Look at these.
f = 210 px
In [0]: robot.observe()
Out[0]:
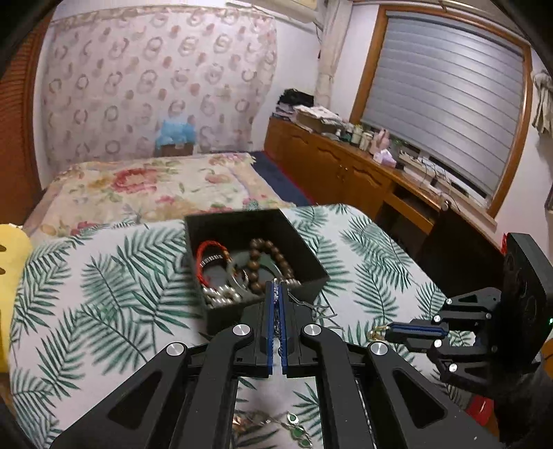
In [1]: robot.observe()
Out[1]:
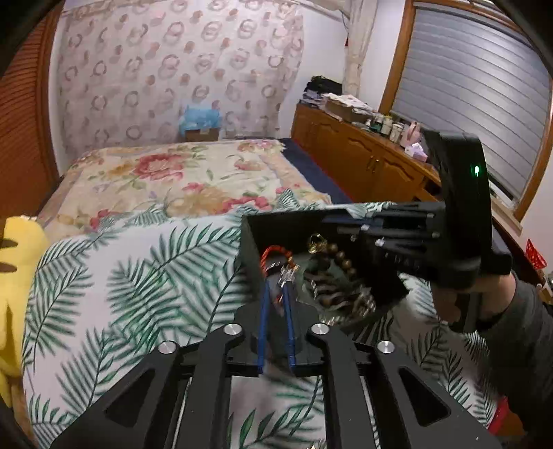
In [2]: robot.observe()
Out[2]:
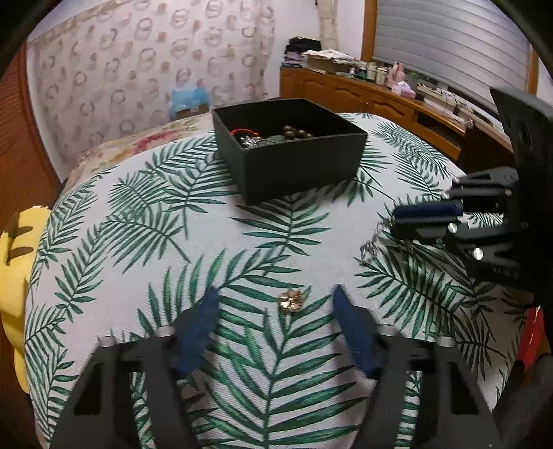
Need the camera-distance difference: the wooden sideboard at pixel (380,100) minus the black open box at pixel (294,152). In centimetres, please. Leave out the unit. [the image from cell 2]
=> 91.8
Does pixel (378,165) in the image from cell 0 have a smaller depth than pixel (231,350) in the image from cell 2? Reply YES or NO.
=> NO.
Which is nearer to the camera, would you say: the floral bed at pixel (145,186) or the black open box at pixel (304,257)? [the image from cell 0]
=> black open box
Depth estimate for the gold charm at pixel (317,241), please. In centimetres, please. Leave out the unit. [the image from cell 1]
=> 25.0
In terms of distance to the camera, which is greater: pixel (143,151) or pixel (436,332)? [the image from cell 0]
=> pixel (143,151)
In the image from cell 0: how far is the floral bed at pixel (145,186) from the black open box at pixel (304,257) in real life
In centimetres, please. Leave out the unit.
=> 94.6
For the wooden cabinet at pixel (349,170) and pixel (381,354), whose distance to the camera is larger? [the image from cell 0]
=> wooden cabinet at pixel (349,170)
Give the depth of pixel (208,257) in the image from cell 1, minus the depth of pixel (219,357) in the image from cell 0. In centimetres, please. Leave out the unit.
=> 16.2
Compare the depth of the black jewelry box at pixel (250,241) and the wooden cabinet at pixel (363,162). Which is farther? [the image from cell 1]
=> wooden cabinet
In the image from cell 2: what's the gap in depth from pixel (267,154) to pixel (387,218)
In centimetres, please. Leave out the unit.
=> 3.1
